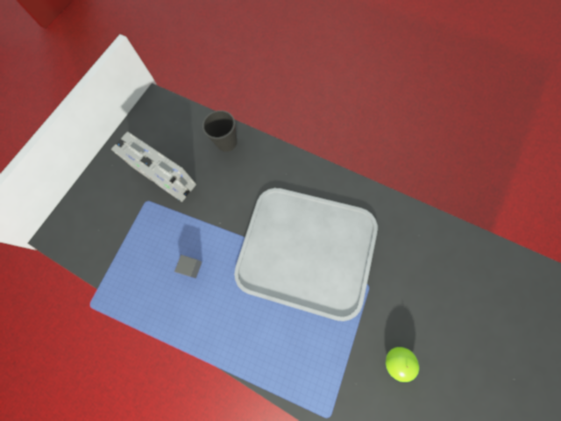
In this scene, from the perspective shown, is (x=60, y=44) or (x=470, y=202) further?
(x=60, y=44)

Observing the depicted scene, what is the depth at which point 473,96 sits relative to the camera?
1564 mm

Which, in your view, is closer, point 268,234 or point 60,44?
point 268,234

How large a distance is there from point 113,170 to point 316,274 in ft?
2.019

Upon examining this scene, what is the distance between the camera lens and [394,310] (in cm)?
67.4

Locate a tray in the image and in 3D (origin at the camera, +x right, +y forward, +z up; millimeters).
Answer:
(308, 253), at (66, 723, -103)

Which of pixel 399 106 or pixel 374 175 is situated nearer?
pixel 374 175

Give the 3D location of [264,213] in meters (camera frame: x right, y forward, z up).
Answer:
(-0.041, 0.762, -0.008)

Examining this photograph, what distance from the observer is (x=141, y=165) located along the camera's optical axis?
0.721m

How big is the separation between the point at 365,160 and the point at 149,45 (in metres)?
1.464

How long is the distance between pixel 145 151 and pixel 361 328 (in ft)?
2.127

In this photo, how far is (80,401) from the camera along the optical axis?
1.251 m

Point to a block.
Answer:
(188, 266)

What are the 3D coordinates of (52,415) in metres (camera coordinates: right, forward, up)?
(-0.935, 1.243, -0.838)

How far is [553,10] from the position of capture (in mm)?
1695

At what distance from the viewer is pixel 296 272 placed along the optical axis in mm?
711

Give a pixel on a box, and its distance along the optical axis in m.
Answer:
(154,166), 0.718 m

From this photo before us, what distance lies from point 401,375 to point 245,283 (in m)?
0.369

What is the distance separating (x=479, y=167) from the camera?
1.442 metres

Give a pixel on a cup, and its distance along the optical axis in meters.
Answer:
(220, 128), 0.820 meters

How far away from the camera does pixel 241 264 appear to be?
72.7 centimetres
